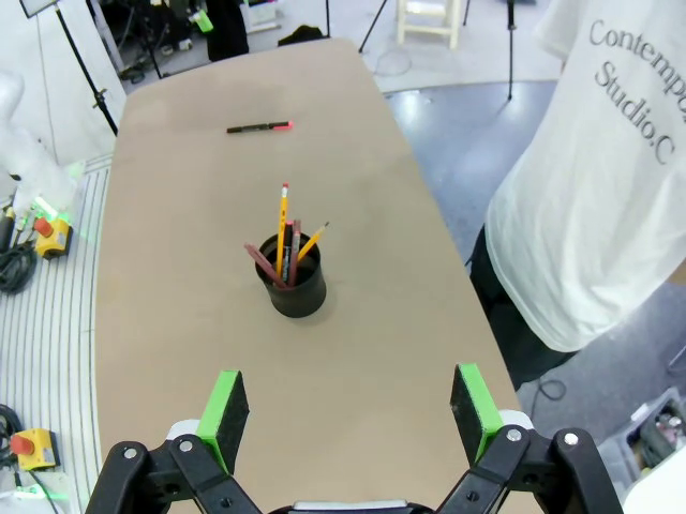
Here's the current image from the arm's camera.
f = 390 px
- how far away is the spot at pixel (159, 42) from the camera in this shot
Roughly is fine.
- 8 feet.
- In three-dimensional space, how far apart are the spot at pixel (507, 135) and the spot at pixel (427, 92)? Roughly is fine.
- 2 feet.
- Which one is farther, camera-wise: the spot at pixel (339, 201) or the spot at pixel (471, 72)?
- The spot at pixel (471, 72).
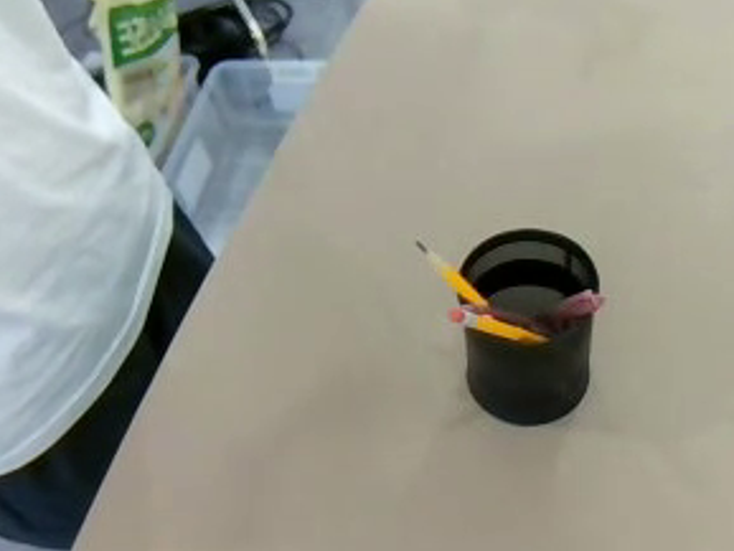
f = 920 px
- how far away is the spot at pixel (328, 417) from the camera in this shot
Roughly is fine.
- 2 feet.
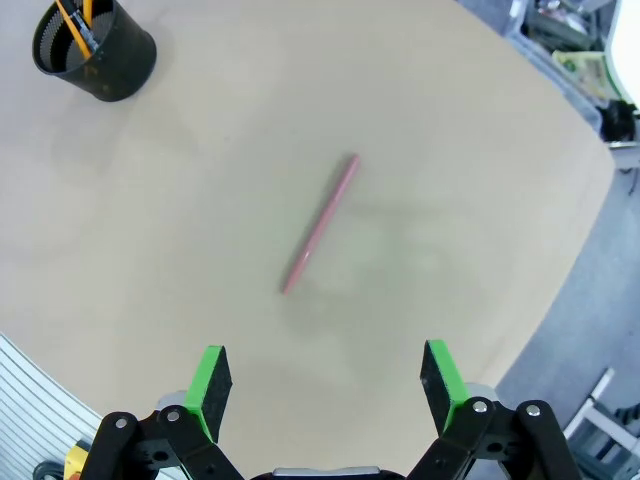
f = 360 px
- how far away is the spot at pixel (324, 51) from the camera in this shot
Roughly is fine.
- 1 foot.
